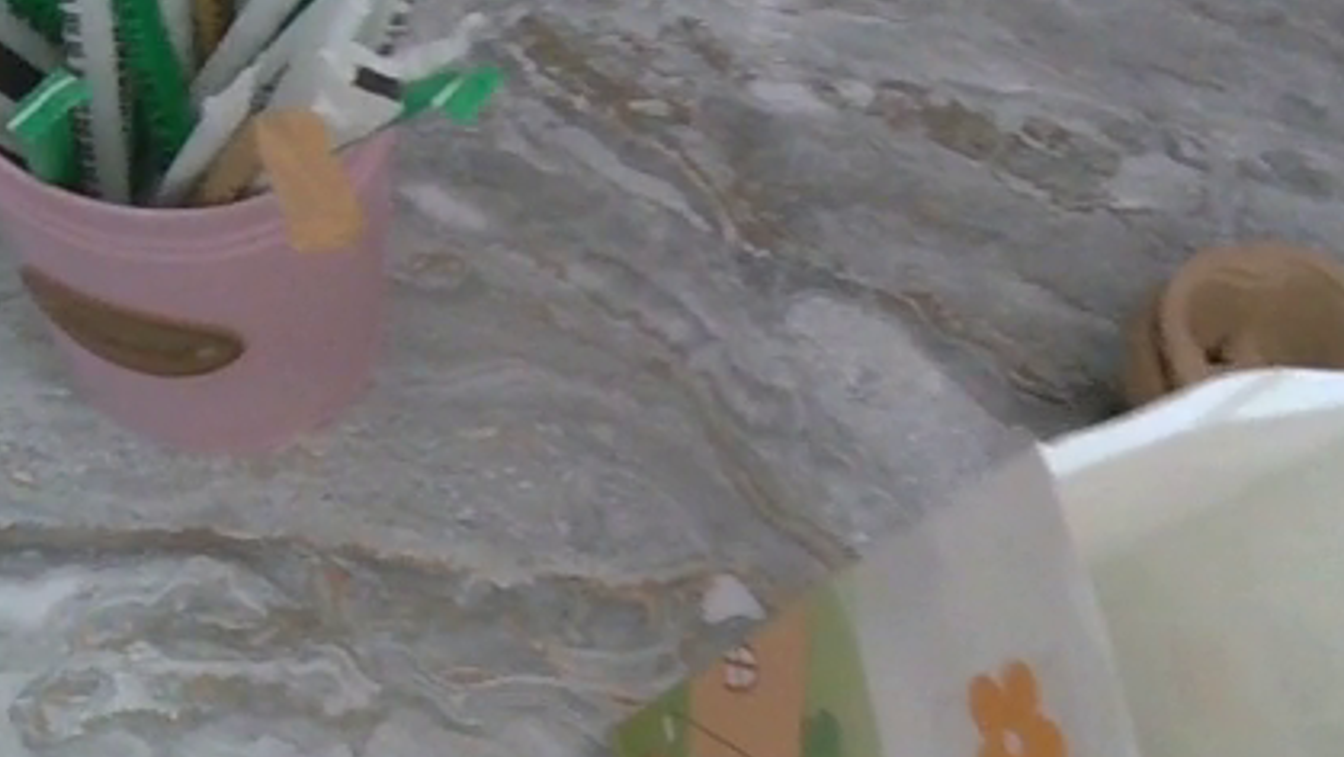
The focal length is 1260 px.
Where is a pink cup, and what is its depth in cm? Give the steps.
Position in the image: (210, 338)
Edges: (30, 293), (383, 293)
Apparent size = 383 - 30 = 353 px
Physical size ~ 9.5 cm
Distance from the camera = focal length * physical size / apparent size = 1260 * 9.5 / 353 = 33.9 cm
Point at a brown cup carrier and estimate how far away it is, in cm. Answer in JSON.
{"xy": [1252, 306], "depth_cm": 49.3}
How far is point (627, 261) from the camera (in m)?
0.48
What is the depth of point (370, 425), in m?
0.43
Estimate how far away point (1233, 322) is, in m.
0.50
